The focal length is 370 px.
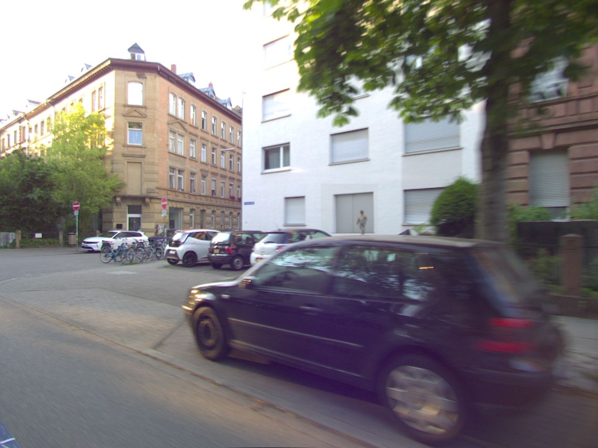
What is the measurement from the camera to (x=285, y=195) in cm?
1907

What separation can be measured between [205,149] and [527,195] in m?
32.8

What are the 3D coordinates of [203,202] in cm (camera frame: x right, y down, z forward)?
(-1017, -225, 3895)

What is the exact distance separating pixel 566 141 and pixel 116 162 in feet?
98.4

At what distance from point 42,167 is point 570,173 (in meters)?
29.9

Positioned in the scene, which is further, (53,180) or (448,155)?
(53,180)

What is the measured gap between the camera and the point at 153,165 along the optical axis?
3133cm

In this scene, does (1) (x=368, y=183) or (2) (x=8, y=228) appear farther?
(2) (x=8, y=228)

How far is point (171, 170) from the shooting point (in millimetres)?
34609

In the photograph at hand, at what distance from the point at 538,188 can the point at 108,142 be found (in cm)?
3084

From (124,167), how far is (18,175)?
752 centimetres

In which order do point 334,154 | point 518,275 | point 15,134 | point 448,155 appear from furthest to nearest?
point 15,134
point 334,154
point 448,155
point 518,275

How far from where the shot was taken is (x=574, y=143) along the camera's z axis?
1221cm

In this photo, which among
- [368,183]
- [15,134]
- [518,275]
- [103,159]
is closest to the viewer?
[518,275]

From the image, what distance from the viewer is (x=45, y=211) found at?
2577 centimetres

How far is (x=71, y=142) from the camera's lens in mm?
26875

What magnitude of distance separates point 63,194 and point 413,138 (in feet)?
82.4

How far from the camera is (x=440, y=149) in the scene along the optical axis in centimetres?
1451

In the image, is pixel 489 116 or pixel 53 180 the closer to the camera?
pixel 489 116

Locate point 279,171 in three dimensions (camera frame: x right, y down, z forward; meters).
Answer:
(-1.06, -2.63, 19.35)

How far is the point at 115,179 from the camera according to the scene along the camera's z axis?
2822cm

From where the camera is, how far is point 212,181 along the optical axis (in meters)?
41.2

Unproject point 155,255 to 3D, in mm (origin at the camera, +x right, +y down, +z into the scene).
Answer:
(-7262, 1575, 18343)
